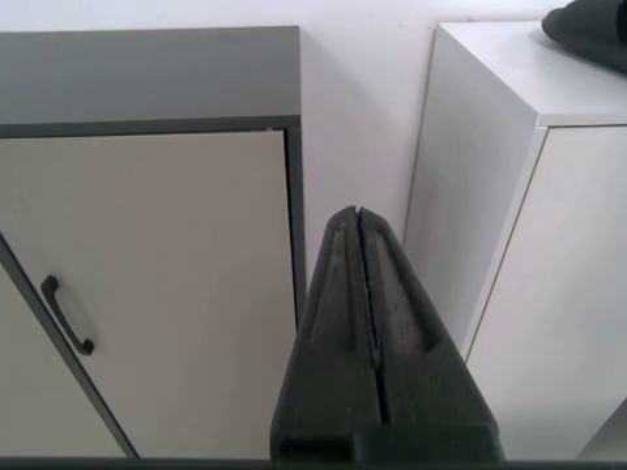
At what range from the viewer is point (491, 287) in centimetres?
36.2

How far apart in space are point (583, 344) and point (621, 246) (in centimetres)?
12.3

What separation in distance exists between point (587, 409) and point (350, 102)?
0.461 meters

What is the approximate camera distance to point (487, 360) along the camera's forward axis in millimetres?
415

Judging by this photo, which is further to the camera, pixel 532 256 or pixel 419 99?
pixel 419 99

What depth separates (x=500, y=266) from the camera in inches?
13.70

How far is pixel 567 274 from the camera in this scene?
0.351 metres

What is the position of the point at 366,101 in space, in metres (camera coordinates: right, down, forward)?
(0.066, -0.165, 0.527)

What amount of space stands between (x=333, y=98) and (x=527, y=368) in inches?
14.82

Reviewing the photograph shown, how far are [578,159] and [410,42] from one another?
0.272 meters

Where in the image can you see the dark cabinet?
[102,78]

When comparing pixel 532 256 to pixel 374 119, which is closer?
pixel 532 256

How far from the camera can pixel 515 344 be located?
0.401 m

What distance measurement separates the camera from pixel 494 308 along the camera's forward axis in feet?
1.231

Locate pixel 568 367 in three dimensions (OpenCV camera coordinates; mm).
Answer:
(263, 137, 429)

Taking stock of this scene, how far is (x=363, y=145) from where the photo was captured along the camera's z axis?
1.824 feet

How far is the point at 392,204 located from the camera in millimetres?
609
